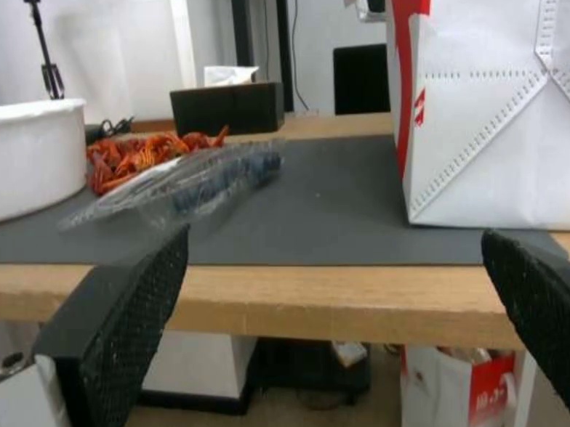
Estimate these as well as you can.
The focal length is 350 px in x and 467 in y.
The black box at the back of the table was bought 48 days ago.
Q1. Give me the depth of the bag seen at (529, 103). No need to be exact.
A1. 26 centimetres

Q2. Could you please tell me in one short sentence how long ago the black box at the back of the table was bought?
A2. The black box was bought 48 days ago.

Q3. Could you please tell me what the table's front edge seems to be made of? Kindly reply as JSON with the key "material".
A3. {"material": "wood"}

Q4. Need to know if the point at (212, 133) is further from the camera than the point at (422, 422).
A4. Nope

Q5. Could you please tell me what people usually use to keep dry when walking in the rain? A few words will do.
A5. An umbrella or raincoat

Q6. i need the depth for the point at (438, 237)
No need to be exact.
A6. 29 centimetres

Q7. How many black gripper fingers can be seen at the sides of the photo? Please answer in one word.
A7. Two

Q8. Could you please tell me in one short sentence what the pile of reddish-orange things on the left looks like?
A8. It looks like a pile of cooked crayfish.

